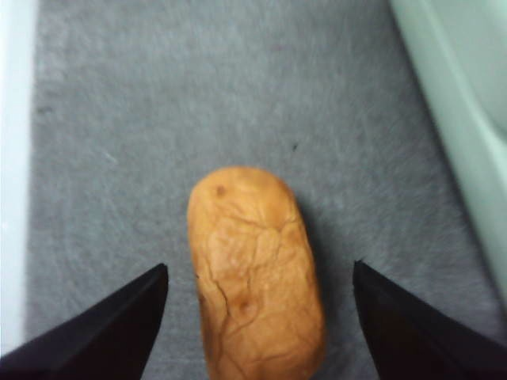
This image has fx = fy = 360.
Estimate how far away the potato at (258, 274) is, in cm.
13.2
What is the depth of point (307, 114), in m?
0.203
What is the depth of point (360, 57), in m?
0.217
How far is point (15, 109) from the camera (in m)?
0.205
